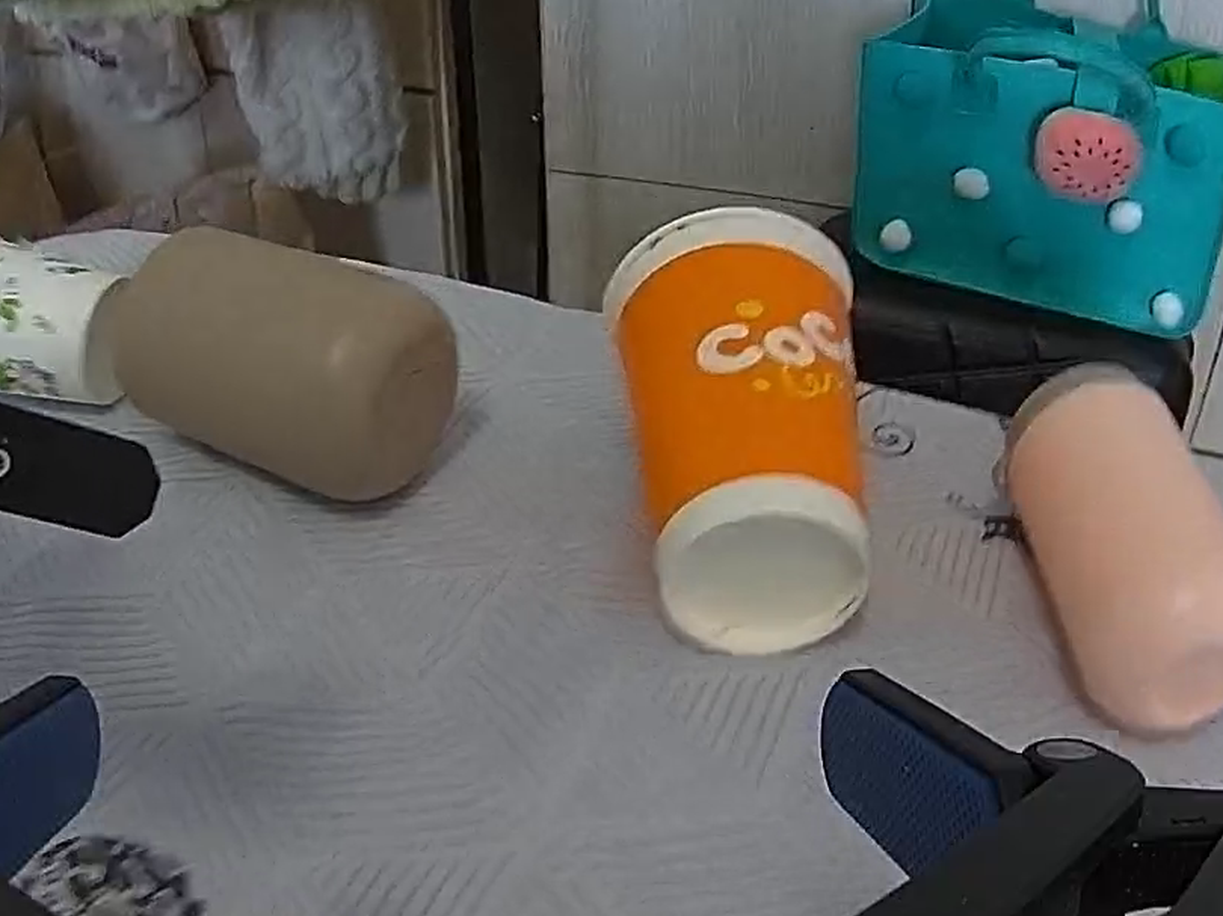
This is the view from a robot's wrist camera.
Width of the orange cup near (731, 308) please. I need it in mm. No need to be exact.
around 66 mm
Which one is more distant from the lens: the orange cup near (731, 308) or the teal handbag?
the teal handbag
Kindly provide the distance between the orange cup near (731, 308) and the beige cup near (1160, 601). I need it in mm. No need to be exact.
around 156 mm
Report the depth value at the beige cup near (1160, 601). I need it in mm. No need to be exact.
around 252 mm
